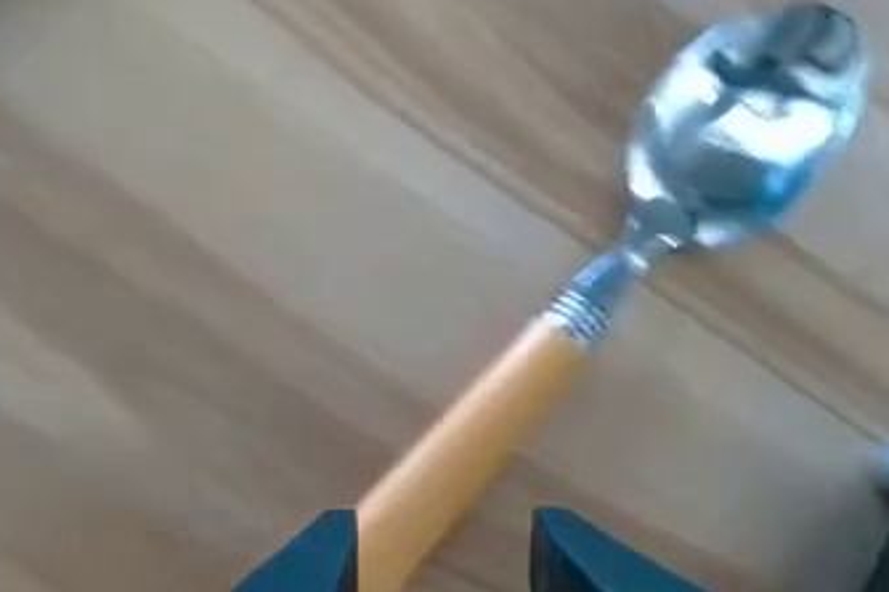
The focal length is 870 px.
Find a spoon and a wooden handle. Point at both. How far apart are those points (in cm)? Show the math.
Spoon: at (757, 99), depth: about 19.3 cm
Wooden handle: at (425, 495), depth: about 18.7 cm
Offset in the image plane: about 11.5 cm
Depth offset = 19.3 - 18.7 = 0.6 cm
Distance = sqrt(offset in the image plane^2 + depth offset^2) = sqrt(11.5^2 + 0.6^2) = 11.5 cm
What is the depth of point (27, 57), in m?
0.182
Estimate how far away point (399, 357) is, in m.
0.192
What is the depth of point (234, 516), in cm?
18.3
